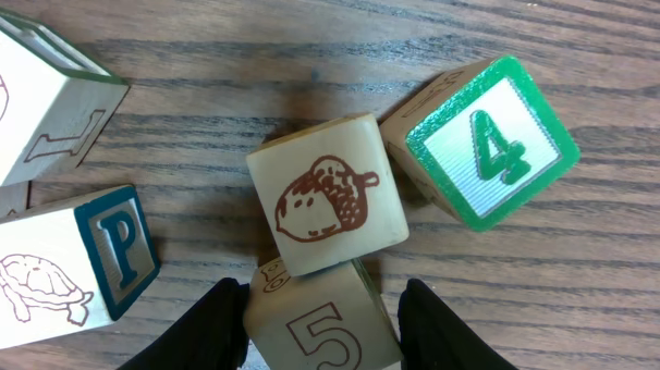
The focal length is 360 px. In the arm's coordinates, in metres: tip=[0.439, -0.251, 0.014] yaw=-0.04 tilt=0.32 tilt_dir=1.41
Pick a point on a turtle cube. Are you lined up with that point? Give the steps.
Turtle cube: pixel (61, 262)
Spot straight below the gripper: (309, 300)
Error right in the picture ≈ -0.058 m
Error up in the picture ≈ 0.015 m
Picture right, in the arm's axes = (cos(yaw), sin(yaw)) = (cos(-0.04), sin(-0.04)) = (0.999, -0.040)
Picture up, in the arm's axes = (-sin(yaw), cos(yaw)) = (0.040, 0.999)
Move = error right · picture right + error up · picture up = -0.058 · (0.999, -0.040) + 0.015 · (0.040, 0.999) = (-0.057, 0.017) m
Target = tip + move = (0.439, -0.251) + (-0.057, 0.017) = (0.382, -0.234) m
Distance to move = √((-0.057)² + 0.017²) = 0.059 m
Lined up (within 0.02 m)? 0.059 ≥ 0.02, so no
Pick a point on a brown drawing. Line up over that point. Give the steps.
Brown drawing: pixel (36, 286)
Spot straight below the gripper: (309, 300)
Error right in the picture ≈ -0.063 m
Error up in the picture ≈ 0.008 m
Picture right, in the arm's axes = (cos(yaw), sin(yaw)) = (cos(-0.04), sin(-0.04)) = (0.999, -0.040)
Picture up, in the arm's axes = (-sin(yaw), cos(yaw)) = (0.040, 0.999)
Move = error right · picture right + error up · picture up = -0.063 · (0.999, -0.040) + 0.008 · (0.040, 0.999) = (-0.063, 0.011) m
Target = tip + move = (0.439, -0.251) + (-0.063, 0.011) = (0.376, -0.240) m
Distance to move = √((-0.063)² + 0.011²) = 0.064 m
Lined up before moving (within 0.02 m)? 0.064 ≥ 0.02, so no
